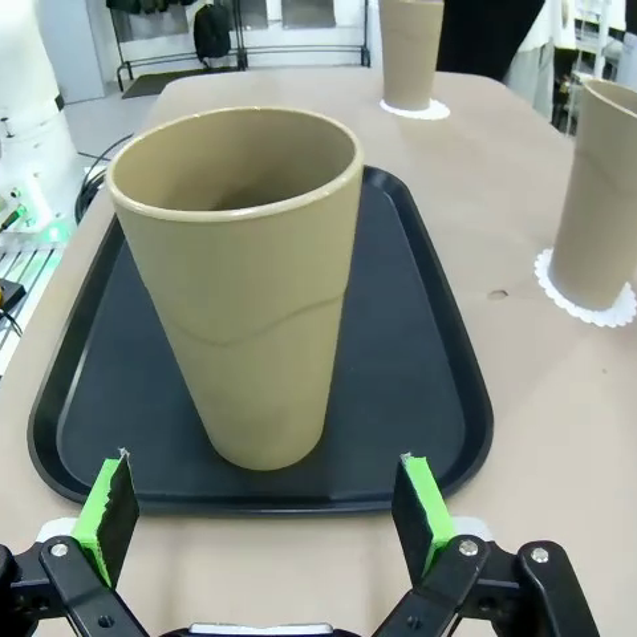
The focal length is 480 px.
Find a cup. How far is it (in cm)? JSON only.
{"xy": [226, 275], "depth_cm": 13.7}
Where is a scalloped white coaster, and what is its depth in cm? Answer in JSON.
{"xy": [620, 312], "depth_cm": 29.6}
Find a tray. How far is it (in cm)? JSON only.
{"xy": [408, 392], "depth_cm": 26.9}
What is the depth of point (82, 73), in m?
3.267
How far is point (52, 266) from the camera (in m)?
0.641
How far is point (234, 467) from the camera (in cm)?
24.5
